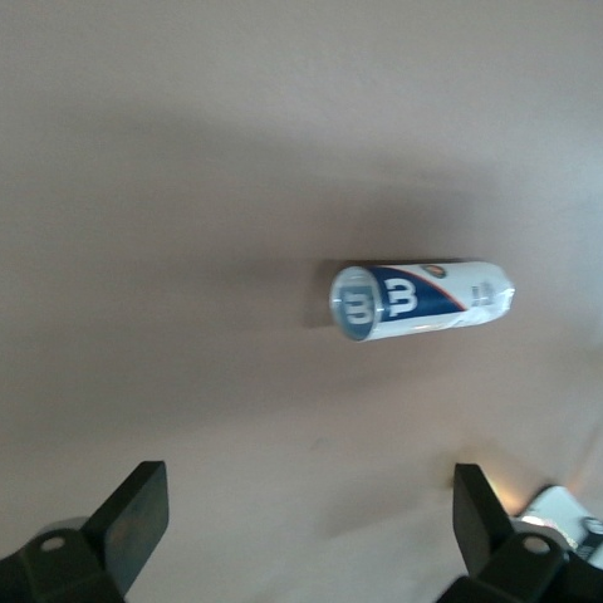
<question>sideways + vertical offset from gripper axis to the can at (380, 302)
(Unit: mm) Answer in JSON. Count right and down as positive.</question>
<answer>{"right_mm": 47, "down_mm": -40}</answer>
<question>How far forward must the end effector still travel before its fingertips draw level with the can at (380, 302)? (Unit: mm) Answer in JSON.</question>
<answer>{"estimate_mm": 302}</answer>
